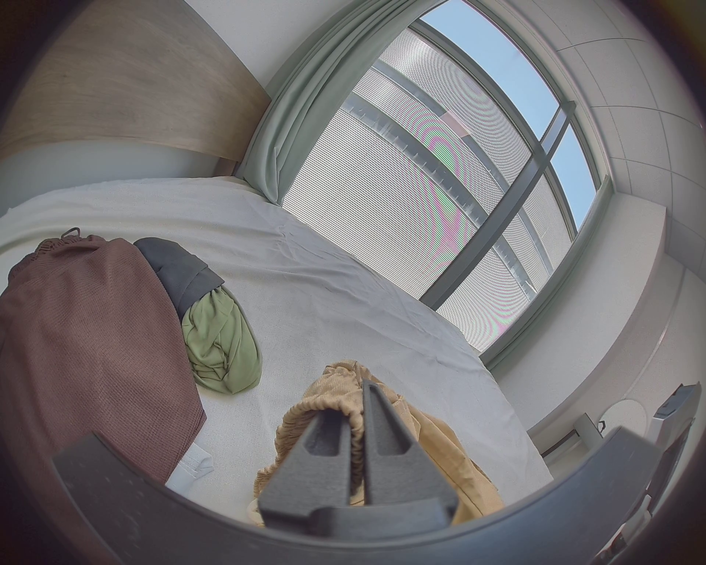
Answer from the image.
**Question:** Report the depth value at point (215, 232).
A: 39.2 cm
B: 62.0 cm
**Answer:** A

**Question:** depth of point (431, 192)
A: 159.6 cm
B: 113.8 cm
C: 313.5 cm
D: 223.7 cm
**Answer:** B

**Question:** Based on this photo, what's the distance between point (398, 188) and point (432, 185)?
A: 2.9 cm
B: 24.5 cm
C: 5.9 cm
D: 12.0 cm
**Answer:** B

**Question:** Order point (448, 391) and point (384, 212) by distance to the camera: which is closest?
A: point (384, 212)
B: point (448, 391)
**Answer:** B

